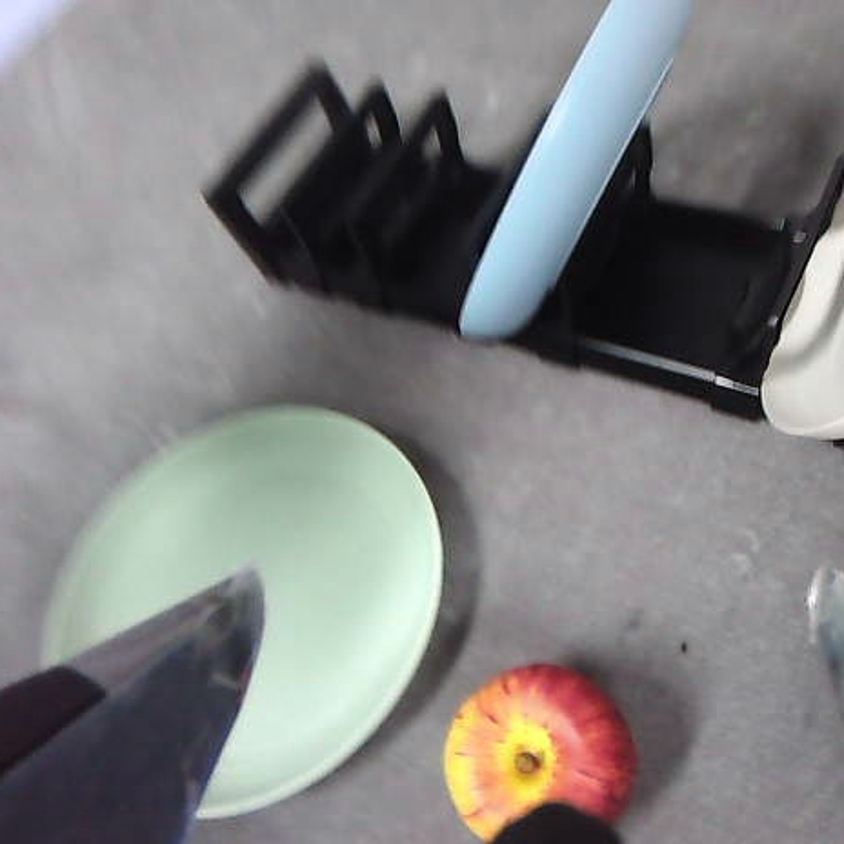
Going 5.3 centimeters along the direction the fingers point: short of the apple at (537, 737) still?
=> yes
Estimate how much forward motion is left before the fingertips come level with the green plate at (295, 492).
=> 27.8 centimeters
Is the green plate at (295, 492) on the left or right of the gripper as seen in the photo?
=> left
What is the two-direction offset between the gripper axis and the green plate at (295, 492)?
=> 12.9 centimeters to the left, 11.3 centimeters down
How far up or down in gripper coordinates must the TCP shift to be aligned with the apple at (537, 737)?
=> 13.8 centimeters down
